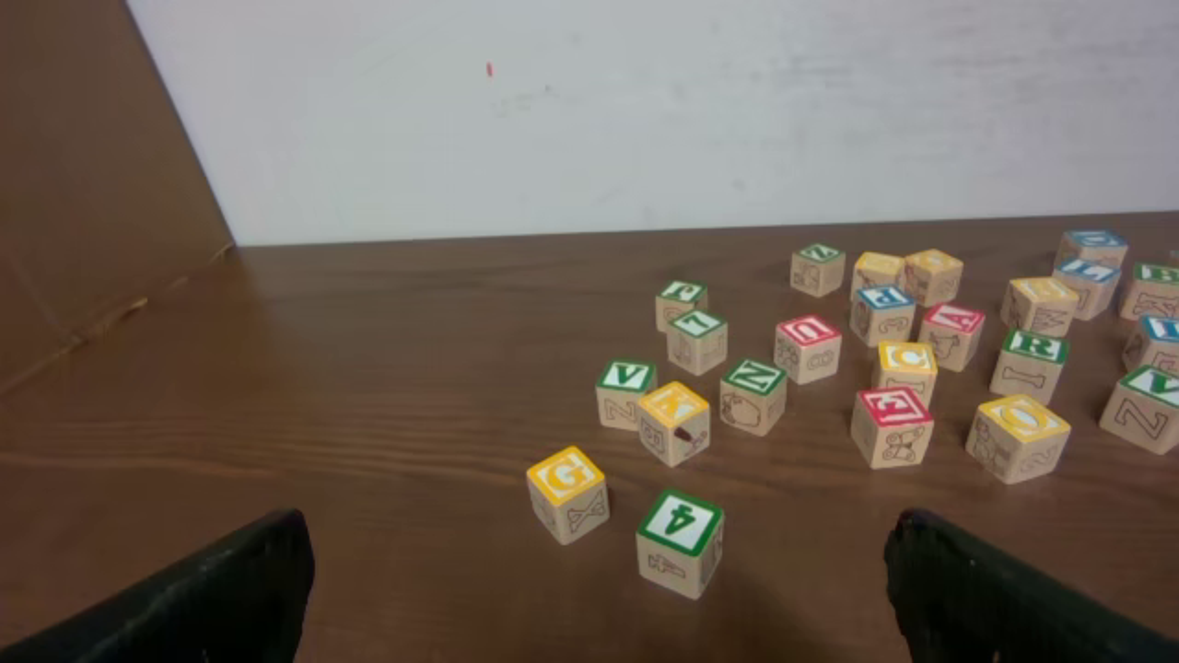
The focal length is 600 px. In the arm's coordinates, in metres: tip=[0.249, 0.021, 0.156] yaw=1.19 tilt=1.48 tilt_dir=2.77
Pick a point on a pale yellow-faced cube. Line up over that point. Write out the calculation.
Pale yellow-faced cube: pixel (1038, 312)
Spot straight below the gripper: below the picture
Gap right in the picture ≈ 0.278 m
Gap up in the picture ≈ 0.276 m
Picture right, in the arm's axes = (cos(yaw), sin(yaw)) = (cos(1.19), sin(1.19)) = (0.372, 0.928)
Picture up, in the arm's axes = (-sin(yaw), cos(yaw)) = (-0.928, 0.372)
Move = gap right * picture right + gap up * picture up = 0.278 * (0.372, 0.928) + 0.276 * (-0.928, 0.372) = (-0.153, 0.361) m
Goal = tip + move = (0.249, 0.021) + (-0.153, 0.361) = (0.096, 0.382) m
Length of the move = sqrt((-0.153)^2 + 0.361^2) = 0.392 m
Already lined up (within 0.02 m)? 0.392 >= 0.02, so no
